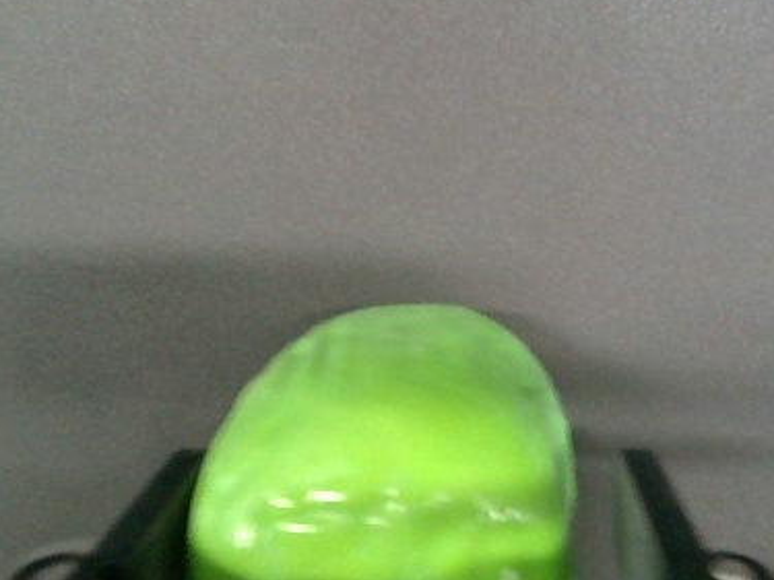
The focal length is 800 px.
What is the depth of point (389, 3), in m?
0.172
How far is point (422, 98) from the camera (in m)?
0.174
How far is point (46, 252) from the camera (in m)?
0.180
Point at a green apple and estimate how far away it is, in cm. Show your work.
Location: (384, 496)
Endpoints: (192, 501), (572, 501)
Apparent size = 572 - 192 = 380 px
Actual size ≈ 6.3 cm
Depth = focal length · actual size / apparent size = 800 · 6.3 / 380 = 13.3 cm
